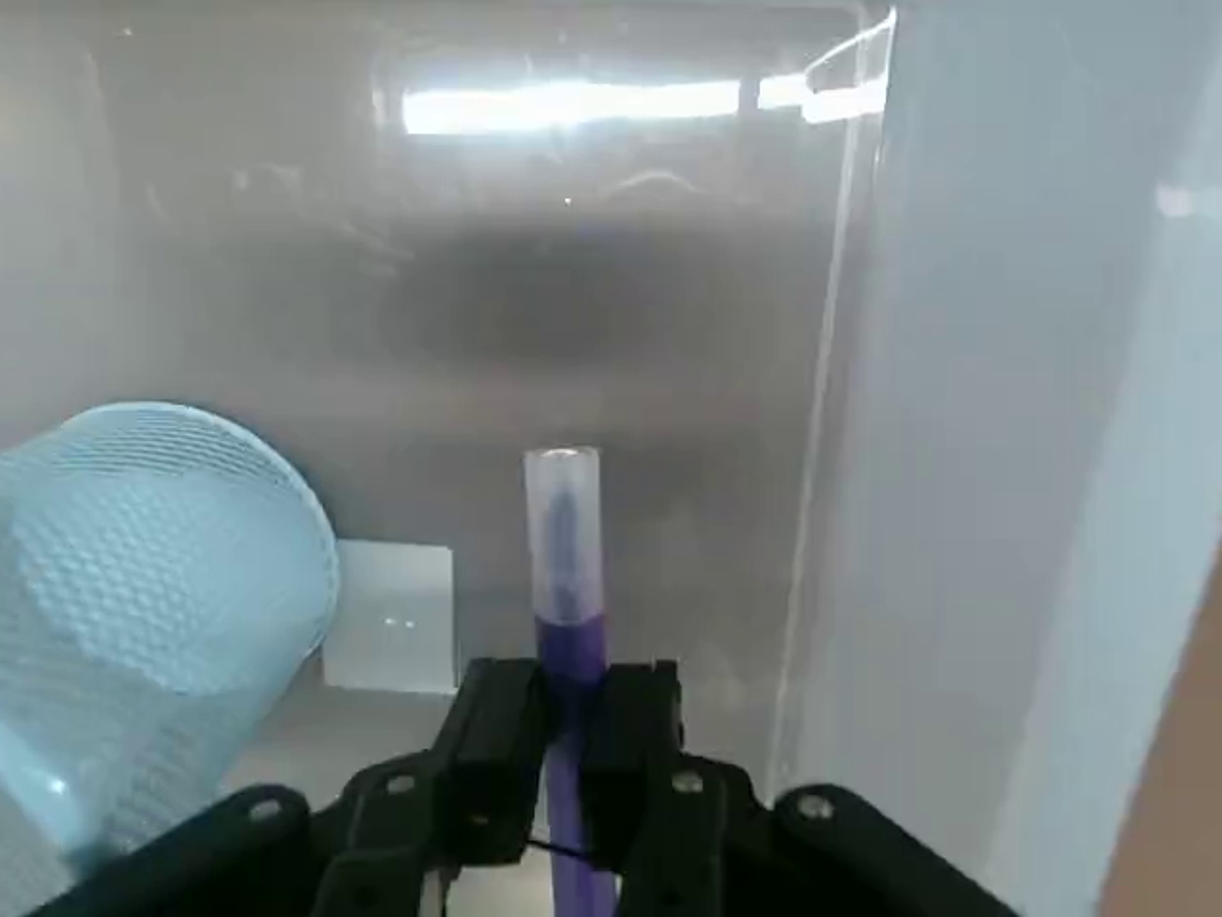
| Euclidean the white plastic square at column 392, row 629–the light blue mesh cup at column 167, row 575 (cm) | 7.1 |
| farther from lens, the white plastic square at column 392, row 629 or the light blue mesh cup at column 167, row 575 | white plastic square |
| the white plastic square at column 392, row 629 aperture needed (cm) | 3.0 |
